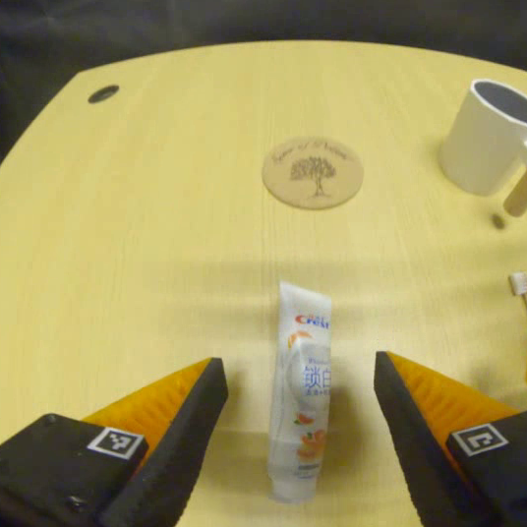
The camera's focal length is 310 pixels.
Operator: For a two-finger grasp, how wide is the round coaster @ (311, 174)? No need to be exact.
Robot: 9 cm
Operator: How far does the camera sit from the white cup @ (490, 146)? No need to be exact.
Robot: 23 cm
